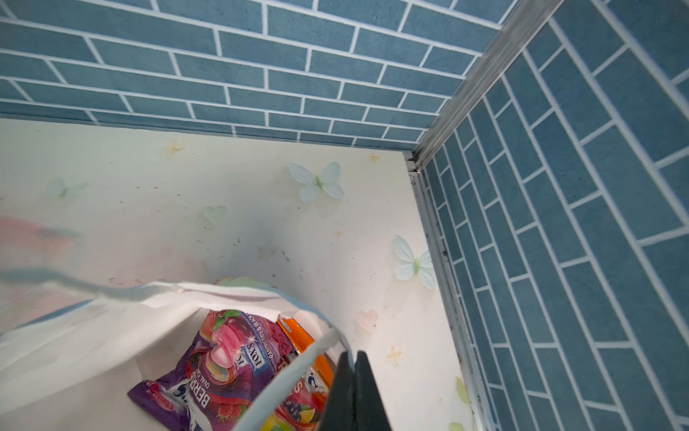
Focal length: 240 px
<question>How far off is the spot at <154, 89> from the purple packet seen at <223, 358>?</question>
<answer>Approximately 38.3 centimeters.</answer>
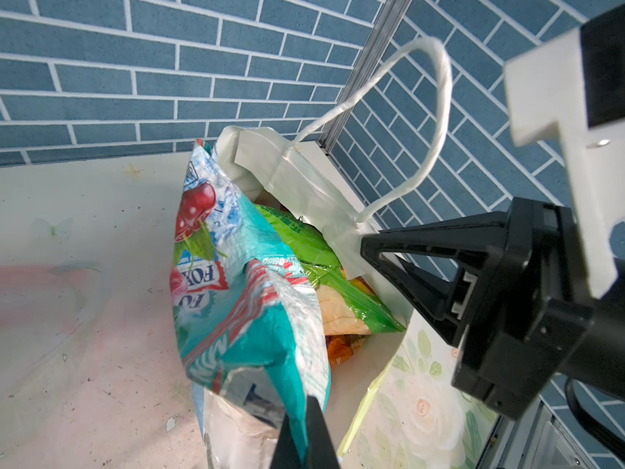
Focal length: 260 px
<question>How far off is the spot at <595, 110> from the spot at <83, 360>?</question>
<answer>Approximately 42.9 centimeters.</answer>
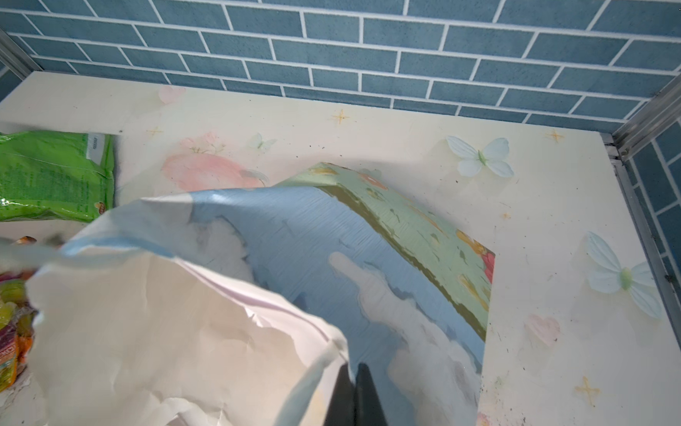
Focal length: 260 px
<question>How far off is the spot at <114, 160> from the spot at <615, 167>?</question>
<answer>Approximately 82.6 centimeters.</answer>
